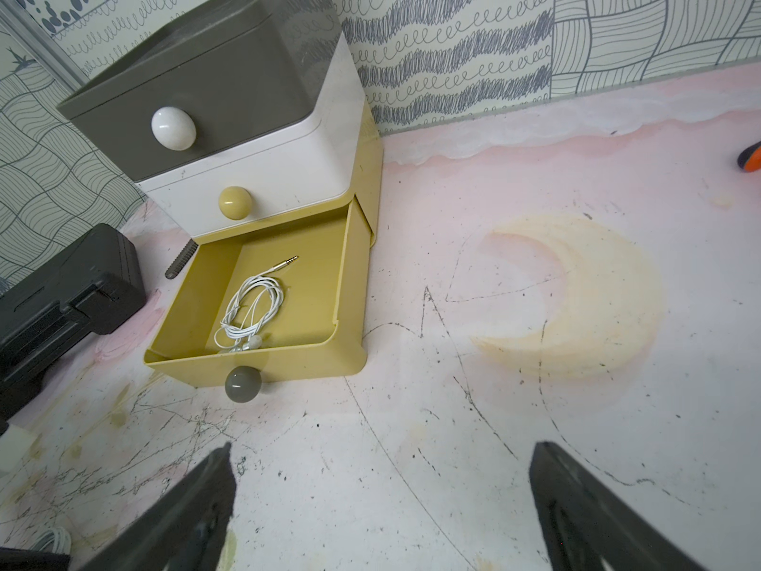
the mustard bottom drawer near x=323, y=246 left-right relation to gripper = left
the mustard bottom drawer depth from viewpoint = 15 inches
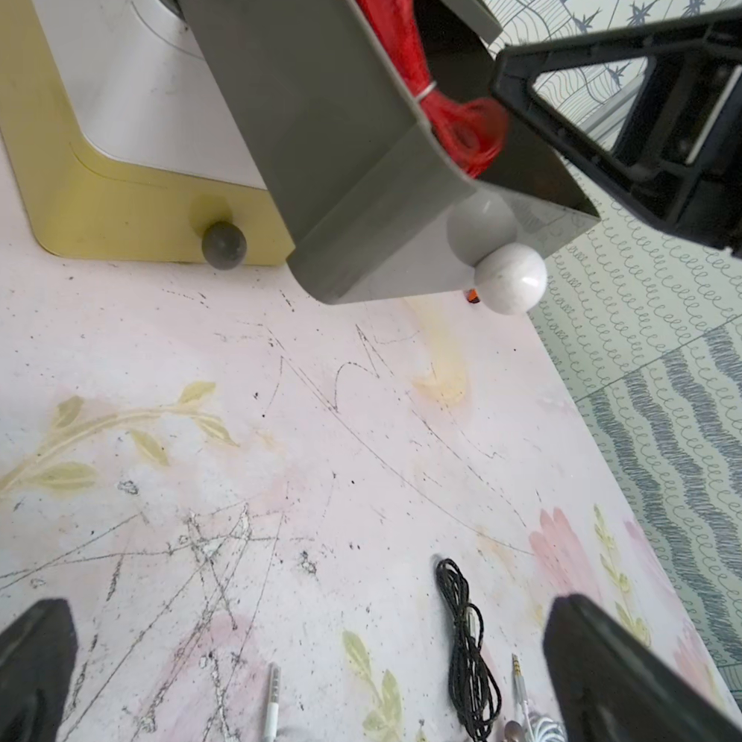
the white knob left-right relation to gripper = right
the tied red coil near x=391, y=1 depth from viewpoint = 7 inches
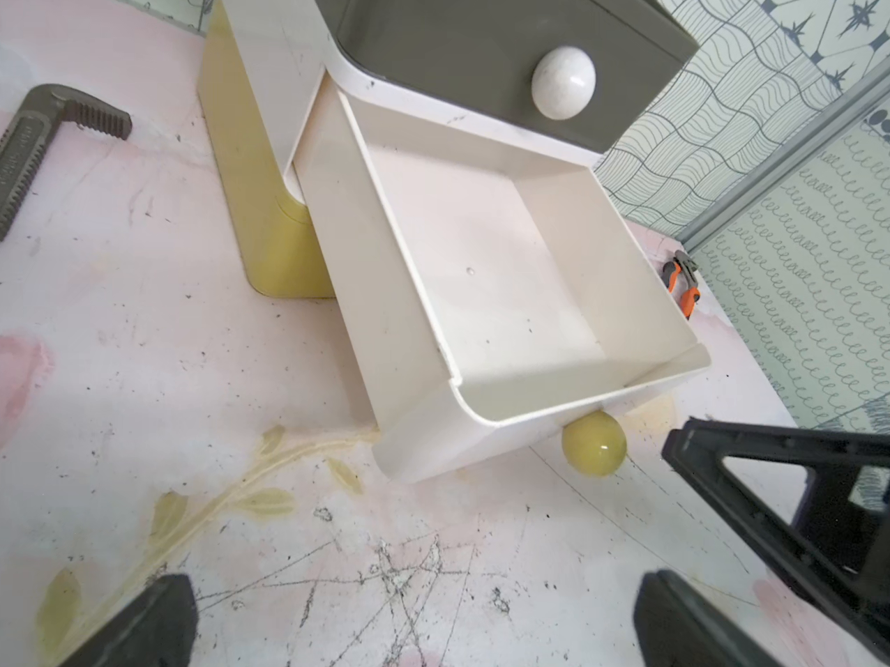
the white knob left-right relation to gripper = right
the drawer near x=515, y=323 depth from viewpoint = 11 inches
